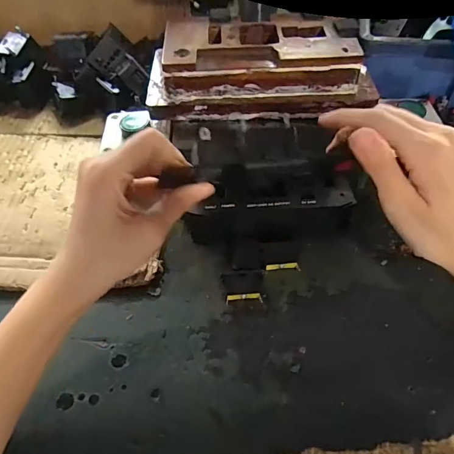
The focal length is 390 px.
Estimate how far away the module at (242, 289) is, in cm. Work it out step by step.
Edge pixels: (222, 285), (263, 285)
Physical span ≈ 3.5 cm
Span in the image = 263 − 222 = 41 px
Distance = focal length × physical span ÷ span in the image = 390 × 3.5 ÷ 41 = 33.3 cm
